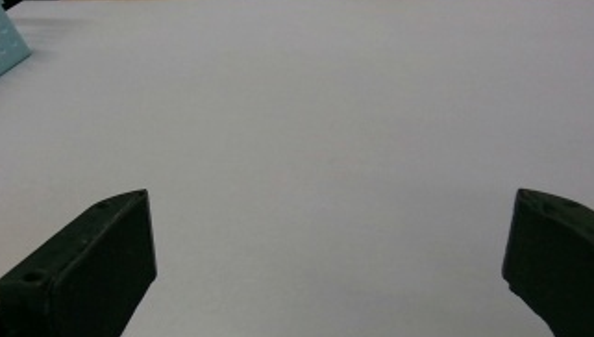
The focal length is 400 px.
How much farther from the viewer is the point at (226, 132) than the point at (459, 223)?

Approx. 87 millimeters

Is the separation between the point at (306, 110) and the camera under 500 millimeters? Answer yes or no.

Yes

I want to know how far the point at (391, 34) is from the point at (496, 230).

Approx. 199 millimeters

